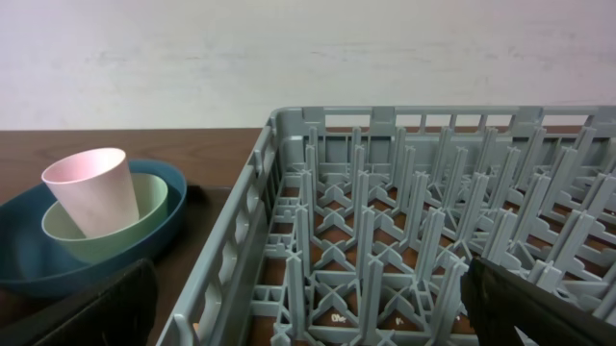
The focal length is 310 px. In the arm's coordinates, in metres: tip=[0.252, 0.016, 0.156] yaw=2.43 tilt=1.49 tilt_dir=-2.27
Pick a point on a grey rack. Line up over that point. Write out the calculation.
Grey rack: at (456, 186)
Where the gripper would land: below the image
Offset right in the image ~ 0.162 m
Offset up in the image ~ 0.235 m
Image right, in the arm's axes = (cos(yaw), sin(yaw)) = (cos(2.43), sin(2.43)) = (-0.757, 0.653)
Image up, in the arm's axes = (-sin(yaw), cos(yaw)) = (-0.653, -0.757)
Move = offset right * image right + offset up * image up = 0.162 * (-0.757, 0.653) + 0.235 * (-0.653, -0.757) = (-0.276, -0.072) m
New position = tip + move = (0.252, 0.016) + (-0.276, -0.072) = (-0.024, -0.056) m
Distance to move = sqrt((-0.276)**2 + (-0.072)**2) = 0.285 m
Already lined up (within 0.02 m)? 0.285 >= 0.02, so no
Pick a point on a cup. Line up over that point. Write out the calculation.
Cup: at (89, 182)
Where the gripper would land: below the image
Offset right in the image ~ -0.210 m
Offset up in the image ~ 0.182 m
Image right, in the arm's axes = (cos(yaw), sin(yaw)) = (cos(2.43), sin(2.43)) = (-0.757, 0.653)
Image up, in the arm's axes = (-sin(yaw), cos(yaw)) = (-0.653, -0.757)
Move = offset right * image right + offset up * image up = -0.210 * (-0.757, 0.653) + 0.182 * (-0.653, -0.757) = (0.040, -0.275) m
New position = tip + move = (0.252, 0.016) + (0.040, -0.275) = (0.292, -0.259) m
Distance to move = sqrt(0.040**2 + (-0.275)**2) = 0.278 m
Already lined up (within 0.02 m)? 0.278 >= 0.02, so no
